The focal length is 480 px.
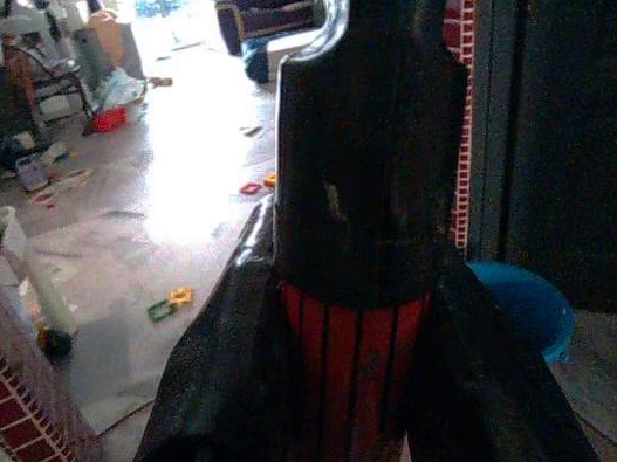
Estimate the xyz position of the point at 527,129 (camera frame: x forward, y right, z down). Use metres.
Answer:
(0.952, 0.440, -0.205)

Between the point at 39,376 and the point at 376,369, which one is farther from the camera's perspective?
the point at 39,376

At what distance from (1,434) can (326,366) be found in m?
0.851

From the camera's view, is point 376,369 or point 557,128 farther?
point 557,128

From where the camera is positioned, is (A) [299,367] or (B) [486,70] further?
(B) [486,70]

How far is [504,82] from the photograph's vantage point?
908mm

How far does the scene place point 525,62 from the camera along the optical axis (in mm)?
888

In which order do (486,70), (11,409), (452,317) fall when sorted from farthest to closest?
(486,70) > (11,409) > (452,317)

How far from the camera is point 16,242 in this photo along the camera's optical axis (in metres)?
1.149

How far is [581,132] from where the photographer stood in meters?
0.923

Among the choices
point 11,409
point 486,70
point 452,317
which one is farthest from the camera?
point 486,70

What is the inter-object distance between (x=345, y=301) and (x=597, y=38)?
987mm

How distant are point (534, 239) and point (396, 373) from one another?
112.0 centimetres

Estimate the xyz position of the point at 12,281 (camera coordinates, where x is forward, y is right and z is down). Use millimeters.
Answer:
(959, -600, 102)

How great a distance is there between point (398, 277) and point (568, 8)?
37.97 inches

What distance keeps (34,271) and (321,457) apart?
4.436 ft

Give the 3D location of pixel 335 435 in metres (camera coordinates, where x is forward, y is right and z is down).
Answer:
(0.073, 0.004, 0.031)

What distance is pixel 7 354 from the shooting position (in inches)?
27.63

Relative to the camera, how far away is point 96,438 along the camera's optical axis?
1.007 m

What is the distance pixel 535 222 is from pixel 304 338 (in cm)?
110.3

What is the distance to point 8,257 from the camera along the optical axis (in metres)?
1.003

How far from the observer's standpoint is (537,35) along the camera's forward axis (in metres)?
0.859

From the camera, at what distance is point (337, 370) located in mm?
67
